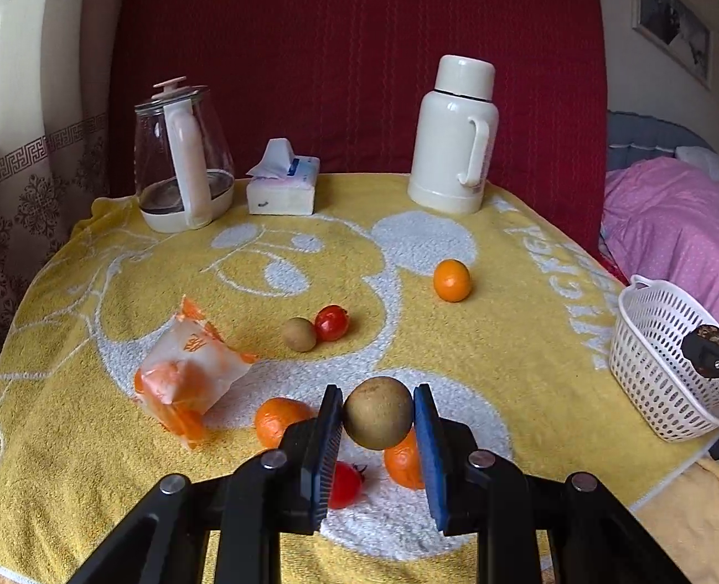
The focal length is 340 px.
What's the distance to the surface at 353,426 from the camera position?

It's 11.3 centimeters away.

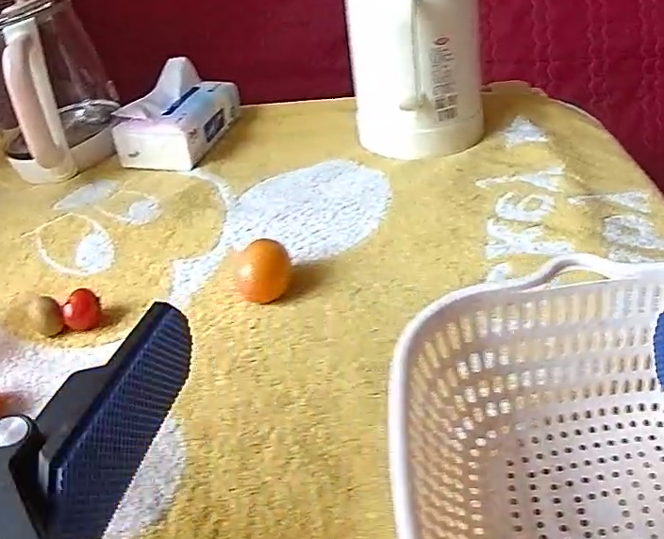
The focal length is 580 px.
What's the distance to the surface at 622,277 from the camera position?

It's 23.6 centimeters away.

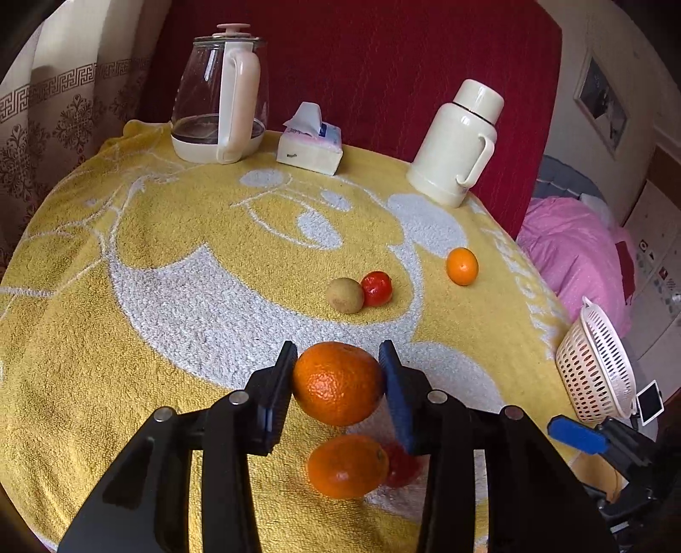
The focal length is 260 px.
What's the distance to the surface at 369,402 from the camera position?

It's 9.8 centimeters away.

